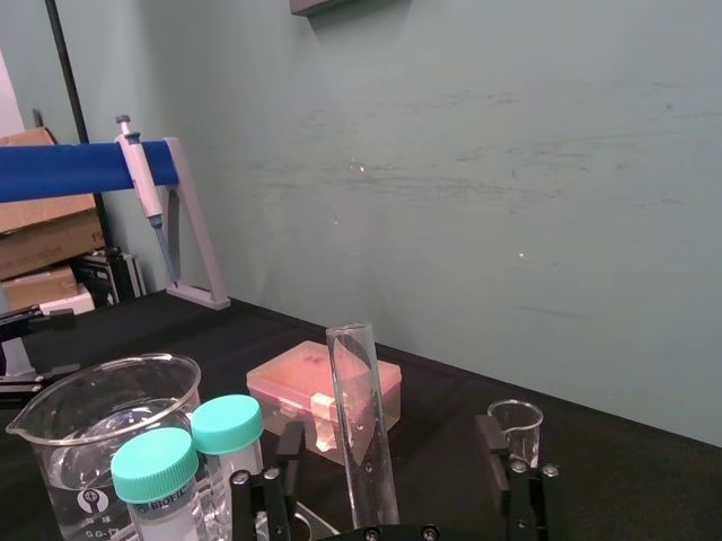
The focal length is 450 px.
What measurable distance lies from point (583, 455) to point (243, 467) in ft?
0.899

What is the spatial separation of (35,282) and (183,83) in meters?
0.927

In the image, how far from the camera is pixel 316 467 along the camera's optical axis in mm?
360

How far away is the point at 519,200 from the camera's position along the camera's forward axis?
68.4cm

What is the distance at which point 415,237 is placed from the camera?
83.0 centimetres

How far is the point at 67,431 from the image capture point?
26.3cm

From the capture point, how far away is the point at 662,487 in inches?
12.42

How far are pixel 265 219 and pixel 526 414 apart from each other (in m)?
0.893

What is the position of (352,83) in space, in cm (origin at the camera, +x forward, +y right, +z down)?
(82.4, -2.4, -36.1)

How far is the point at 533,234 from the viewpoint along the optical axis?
0.686 m

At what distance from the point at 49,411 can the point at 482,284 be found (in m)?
0.644

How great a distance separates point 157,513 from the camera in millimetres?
190

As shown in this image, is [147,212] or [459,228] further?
[459,228]

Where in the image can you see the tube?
(361, 433)

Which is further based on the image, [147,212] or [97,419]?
[147,212]

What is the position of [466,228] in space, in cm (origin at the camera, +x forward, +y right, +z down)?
(75.7, 17.2, -8.4)

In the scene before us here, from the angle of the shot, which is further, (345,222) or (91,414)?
(345,222)

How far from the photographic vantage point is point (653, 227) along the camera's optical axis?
578 mm
